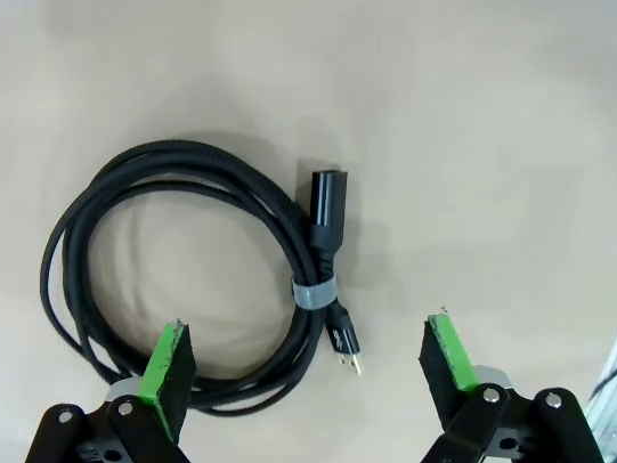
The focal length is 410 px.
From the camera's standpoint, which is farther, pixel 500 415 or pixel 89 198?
pixel 89 198

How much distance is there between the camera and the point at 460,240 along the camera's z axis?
184mm

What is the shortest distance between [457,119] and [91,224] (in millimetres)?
168

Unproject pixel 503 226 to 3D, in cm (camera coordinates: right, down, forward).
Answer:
(9.3, -0.2, 18.1)

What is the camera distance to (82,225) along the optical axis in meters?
0.164

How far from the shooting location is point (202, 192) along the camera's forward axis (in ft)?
0.545

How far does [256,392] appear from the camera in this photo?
7.53 inches

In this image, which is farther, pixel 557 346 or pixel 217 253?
pixel 557 346

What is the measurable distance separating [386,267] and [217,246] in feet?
0.254

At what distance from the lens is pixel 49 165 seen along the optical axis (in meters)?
0.170

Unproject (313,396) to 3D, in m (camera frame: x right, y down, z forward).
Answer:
(0.002, 0.089, 0.210)

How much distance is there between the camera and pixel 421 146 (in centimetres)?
17.0

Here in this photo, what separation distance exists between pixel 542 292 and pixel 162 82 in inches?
8.34

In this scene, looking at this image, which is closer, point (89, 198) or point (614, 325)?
point (89, 198)

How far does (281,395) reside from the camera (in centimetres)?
20.1

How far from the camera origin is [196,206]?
17.7 cm

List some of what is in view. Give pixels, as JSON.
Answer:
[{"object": "coiled black cable", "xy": [192, 276]}]
